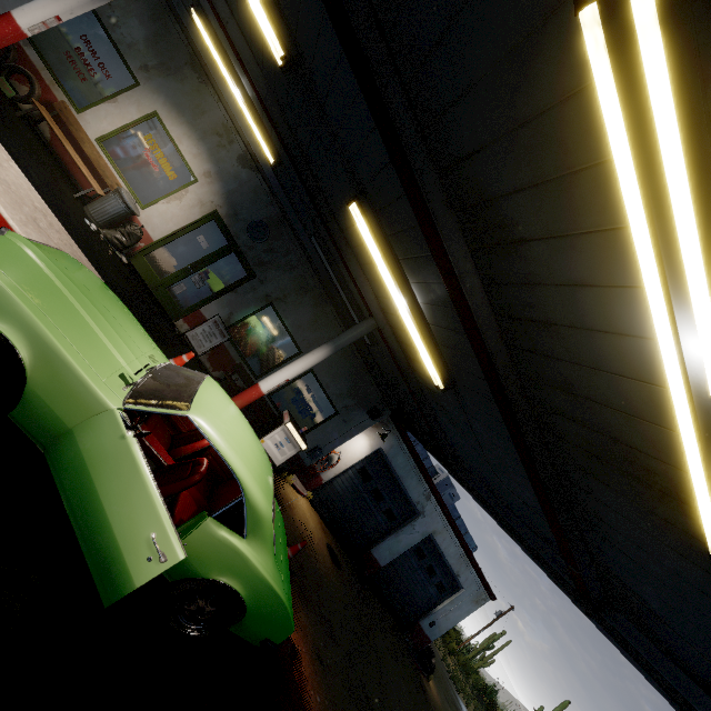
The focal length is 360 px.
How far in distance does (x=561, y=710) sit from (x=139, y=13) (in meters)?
52.0

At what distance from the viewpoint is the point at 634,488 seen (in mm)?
2799

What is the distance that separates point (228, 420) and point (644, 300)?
387 cm

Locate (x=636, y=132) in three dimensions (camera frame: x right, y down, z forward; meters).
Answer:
(1.10, -0.87, 1.39)

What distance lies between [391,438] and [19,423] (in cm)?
1113

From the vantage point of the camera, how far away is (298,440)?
6.76 m

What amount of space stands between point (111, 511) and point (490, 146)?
382 cm

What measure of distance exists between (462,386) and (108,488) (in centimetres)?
421

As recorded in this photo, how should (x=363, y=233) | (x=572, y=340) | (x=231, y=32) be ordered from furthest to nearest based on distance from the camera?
(x=231, y=32)
(x=363, y=233)
(x=572, y=340)

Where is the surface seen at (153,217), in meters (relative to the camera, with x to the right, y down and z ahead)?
(-5.08, -3.49, 8.96)

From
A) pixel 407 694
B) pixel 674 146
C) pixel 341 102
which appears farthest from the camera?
pixel 407 694

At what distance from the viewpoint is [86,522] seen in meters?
2.83

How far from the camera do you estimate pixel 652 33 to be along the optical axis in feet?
3.70

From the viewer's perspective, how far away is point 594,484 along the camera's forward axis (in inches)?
130

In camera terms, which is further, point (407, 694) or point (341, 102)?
point (407, 694)

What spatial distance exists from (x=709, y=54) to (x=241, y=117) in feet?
32.6

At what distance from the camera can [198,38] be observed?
8281mm

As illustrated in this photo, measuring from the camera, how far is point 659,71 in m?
1.16

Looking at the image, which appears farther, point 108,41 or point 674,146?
point 108,41

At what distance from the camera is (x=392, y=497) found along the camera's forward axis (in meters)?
13.7

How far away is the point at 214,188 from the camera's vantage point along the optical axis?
9.16 meters

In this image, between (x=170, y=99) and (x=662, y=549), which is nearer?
(x=662, y=549)

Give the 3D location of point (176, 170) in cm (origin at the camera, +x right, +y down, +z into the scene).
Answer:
(-450, -464, 891)
